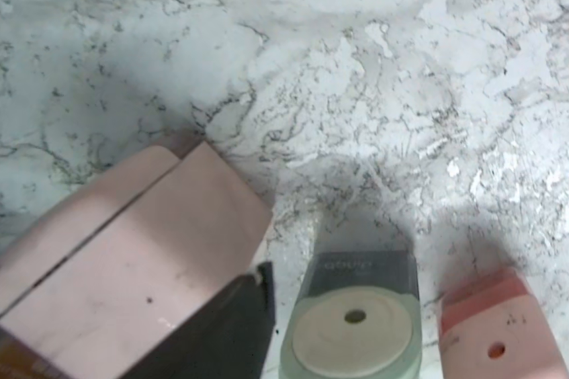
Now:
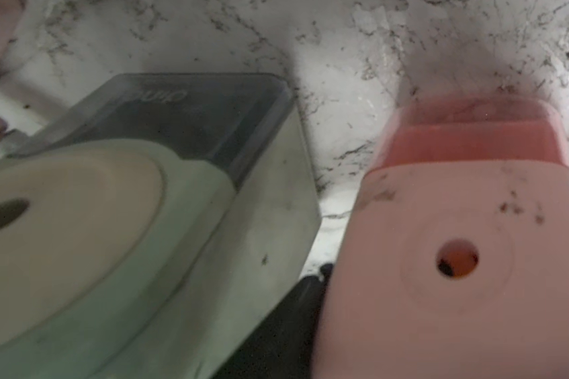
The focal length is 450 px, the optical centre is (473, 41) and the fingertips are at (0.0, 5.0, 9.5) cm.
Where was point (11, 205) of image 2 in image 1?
[353, 312]
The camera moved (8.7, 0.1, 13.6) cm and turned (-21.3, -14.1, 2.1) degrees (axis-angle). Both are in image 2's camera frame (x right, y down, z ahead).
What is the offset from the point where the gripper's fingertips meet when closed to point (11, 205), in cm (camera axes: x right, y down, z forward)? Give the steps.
Same point in image 1: (353, 312)
Lens distortion: small
With the camera's turn undone = (353, 312) rotated by (21.3, 14.1, -2.1) degrees = (481, 115)
Shift in x = 481 − 11 = 470 px
Pixels from centre = 481 − 473 = 8 px
Depth = (focal length × move right − pixels from centre × move ahead) / shift = (450 × 8.7 − 8 × 13.6) / 470 = (3915 − 108.8) / 470 = 3806.2 / 470 = 8.1 cm
Right of the camera ≈ -8.4 cm
Down from the camera ≈ 2.8 cm
From the fingertips = (right, down, depth) − fingertips = (-8.4, 2.8, 8.1) − (0.0, 5.0, 9.5) = (-8.4, -2.2, -1.4) cm
Between the fingers? no
